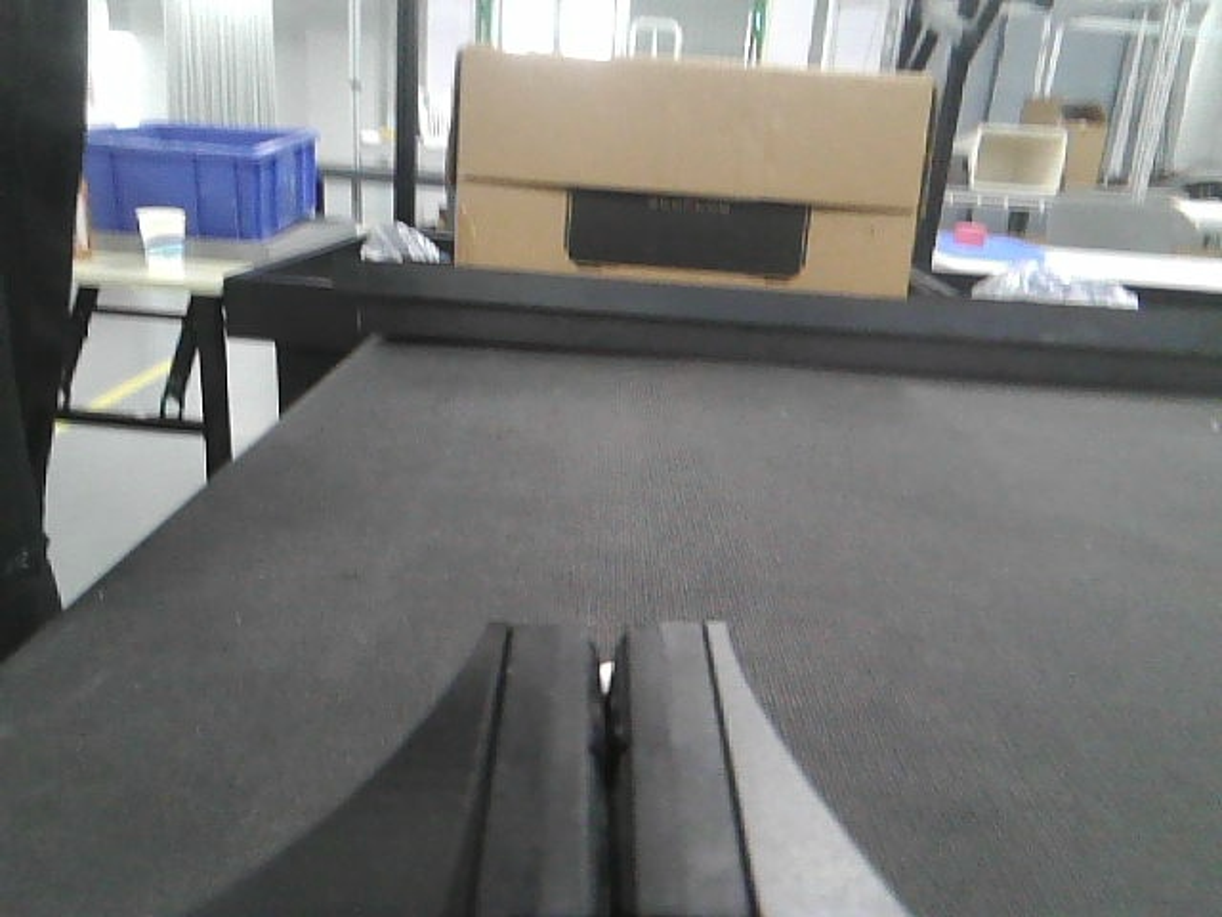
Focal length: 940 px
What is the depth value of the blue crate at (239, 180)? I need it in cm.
Roughly 142.4 cm from the viewpoint.
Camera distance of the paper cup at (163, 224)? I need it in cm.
It's 135.6 cm away.
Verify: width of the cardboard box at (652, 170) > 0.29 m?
Nope.
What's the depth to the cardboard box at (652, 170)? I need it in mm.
Maybe 911 mm.
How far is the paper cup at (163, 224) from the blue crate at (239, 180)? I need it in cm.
I get 13.4 cm.
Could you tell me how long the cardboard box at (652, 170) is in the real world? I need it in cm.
Approximately 46.5 cm.
